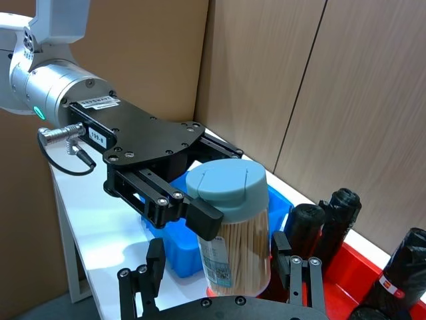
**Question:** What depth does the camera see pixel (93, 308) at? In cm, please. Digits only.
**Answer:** 92.1

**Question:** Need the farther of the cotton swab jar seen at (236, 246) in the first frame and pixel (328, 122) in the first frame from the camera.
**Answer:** pixel (328, 122) in the first frame

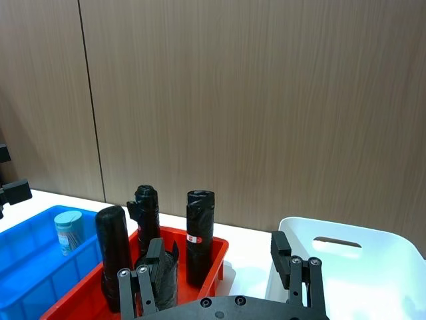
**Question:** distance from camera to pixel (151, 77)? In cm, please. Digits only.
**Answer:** 59.4

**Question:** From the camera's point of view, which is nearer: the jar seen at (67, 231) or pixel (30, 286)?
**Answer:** pixel (30, 286)

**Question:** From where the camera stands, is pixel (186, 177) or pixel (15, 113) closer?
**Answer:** pixel (186, 177)

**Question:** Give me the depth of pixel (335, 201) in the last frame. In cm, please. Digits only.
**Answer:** 54.7

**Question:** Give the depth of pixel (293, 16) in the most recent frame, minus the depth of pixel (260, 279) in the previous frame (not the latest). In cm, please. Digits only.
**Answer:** 29.7

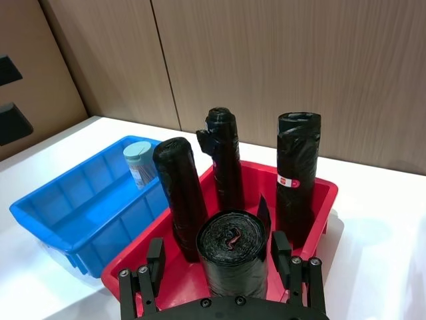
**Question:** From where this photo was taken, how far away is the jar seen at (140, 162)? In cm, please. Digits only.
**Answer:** 43.9

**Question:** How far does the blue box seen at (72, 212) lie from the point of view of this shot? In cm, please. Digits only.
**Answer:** 45.3

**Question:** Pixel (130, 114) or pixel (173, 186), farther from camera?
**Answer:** pixel (130, 114)

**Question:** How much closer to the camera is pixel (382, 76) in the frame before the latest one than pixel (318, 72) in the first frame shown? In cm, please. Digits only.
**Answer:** 10.9

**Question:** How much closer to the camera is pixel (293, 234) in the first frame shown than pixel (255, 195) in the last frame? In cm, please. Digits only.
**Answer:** 9.5

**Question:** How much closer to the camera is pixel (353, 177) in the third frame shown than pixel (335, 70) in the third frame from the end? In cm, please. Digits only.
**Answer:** 9.5

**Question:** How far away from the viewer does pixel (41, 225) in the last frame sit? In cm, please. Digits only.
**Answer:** 33.6

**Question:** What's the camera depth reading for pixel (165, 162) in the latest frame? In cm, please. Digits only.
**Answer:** 26.2

